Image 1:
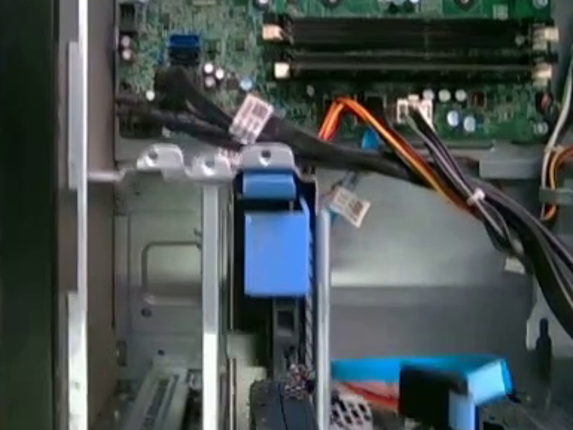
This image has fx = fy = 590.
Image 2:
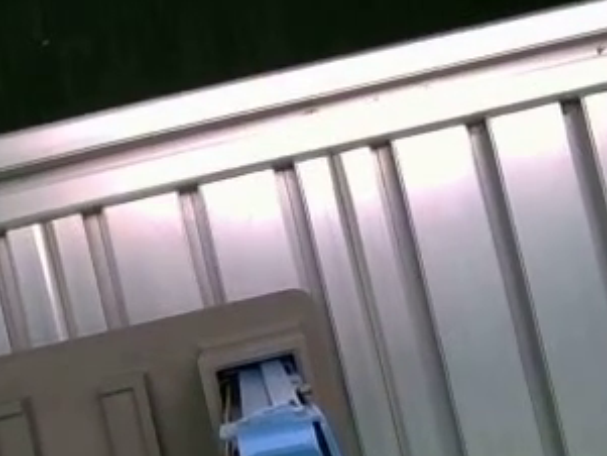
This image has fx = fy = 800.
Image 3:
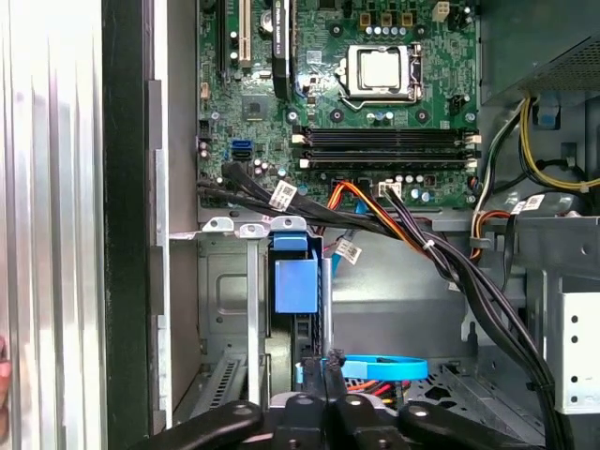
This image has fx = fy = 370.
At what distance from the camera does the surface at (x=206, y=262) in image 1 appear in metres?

Estimated at 0.194 metres.

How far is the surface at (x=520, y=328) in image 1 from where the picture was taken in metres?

Around 0.366 metres.

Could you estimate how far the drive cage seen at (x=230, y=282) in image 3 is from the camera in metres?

The depth is 0.336 metres.

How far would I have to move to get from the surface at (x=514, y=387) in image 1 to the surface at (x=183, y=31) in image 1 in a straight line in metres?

It comes to 0.284 metres.

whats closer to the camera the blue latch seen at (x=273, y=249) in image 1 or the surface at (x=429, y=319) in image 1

The blue latch seen at (x=273, y=249) in image 1 is closer to the camera.

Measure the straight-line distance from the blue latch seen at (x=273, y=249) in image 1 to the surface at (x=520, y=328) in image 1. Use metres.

Just about 0.233 metres.

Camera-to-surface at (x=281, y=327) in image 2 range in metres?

Looks like 0.310 metres.

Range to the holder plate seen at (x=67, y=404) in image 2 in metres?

The holder plate seen at (x=67, y=404) in image 2 sits about 0.302 metres away.

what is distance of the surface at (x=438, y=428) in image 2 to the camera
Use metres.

The camera is 0.323 metres from the surface at (x=438, y=428) in image 2.

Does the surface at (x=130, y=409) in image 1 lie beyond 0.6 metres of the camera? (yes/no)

no

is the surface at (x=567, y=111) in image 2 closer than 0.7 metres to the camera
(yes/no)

yes

